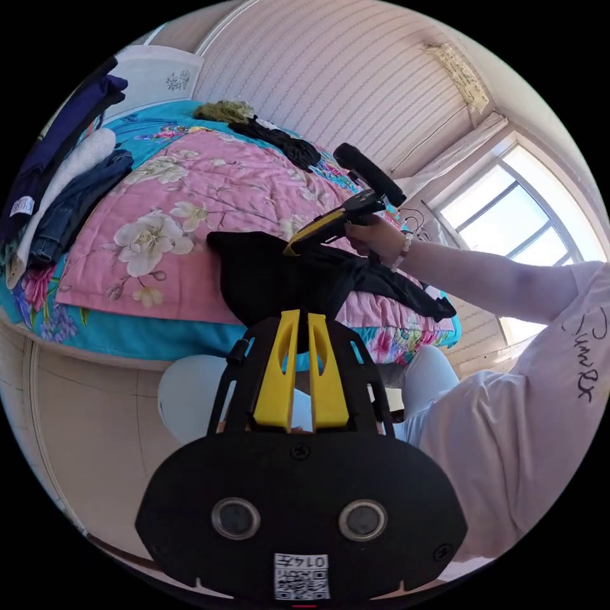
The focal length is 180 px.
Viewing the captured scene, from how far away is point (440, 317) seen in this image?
2.528 ft

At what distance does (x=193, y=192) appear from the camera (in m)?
0.316

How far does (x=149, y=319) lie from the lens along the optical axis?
0.716 ft

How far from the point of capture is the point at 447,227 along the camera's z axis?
1.766m

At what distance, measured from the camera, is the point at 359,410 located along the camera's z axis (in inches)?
2.49

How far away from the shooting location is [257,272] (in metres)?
0.312

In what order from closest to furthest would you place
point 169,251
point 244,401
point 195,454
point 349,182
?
point 195,454 → point 244,401 → point 169,251 → point 349,182

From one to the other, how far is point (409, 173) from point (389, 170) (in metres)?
0.350

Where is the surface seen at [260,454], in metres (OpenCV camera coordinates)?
(-0.015, 0.045, 0.045)

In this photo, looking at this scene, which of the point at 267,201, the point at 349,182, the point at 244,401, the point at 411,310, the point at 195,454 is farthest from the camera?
the point at 349,182

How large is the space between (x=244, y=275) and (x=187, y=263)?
10.4 cm

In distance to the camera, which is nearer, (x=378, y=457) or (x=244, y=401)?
(x=378, y=457)

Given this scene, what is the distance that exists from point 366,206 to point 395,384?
0.844 m

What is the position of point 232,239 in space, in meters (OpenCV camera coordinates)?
(-0.142, -0.134, 0.304)

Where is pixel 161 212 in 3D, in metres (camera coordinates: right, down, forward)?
(-0.288, -0.195, 0.249)

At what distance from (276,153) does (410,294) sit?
957 mm

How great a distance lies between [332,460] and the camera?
4.4cm

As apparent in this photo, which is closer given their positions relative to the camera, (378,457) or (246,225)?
(378,457)

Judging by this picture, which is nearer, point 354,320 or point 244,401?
point 244,401

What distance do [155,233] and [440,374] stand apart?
0.860 m

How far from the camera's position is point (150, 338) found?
0.760 feet

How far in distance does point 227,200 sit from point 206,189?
0.072 meters

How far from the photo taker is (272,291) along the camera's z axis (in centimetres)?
31.2
